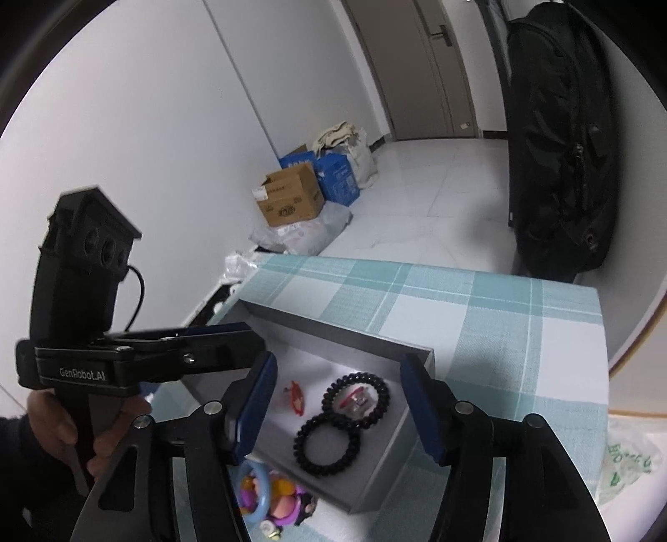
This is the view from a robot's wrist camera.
Along the camera's viewing axis, the teal-and-white checked tablecloth at pixel (480, 309) is 20.6 centimeters out.
Between the small red clip at pixel (296, 398) and the spot at (294, 450), the one more in the foreground is the spot at (294, 450).
From the viewpoint of this photo, the grey tray at pixel (346, 334) is 16.7 centimeters away.
The straight-line distance between the spot at (372, 100) and the small red clip at pixel (296, 398) is 251.8 centimeters.
The camera depth at the spot at (283, 461) is 16.1 centimeters.
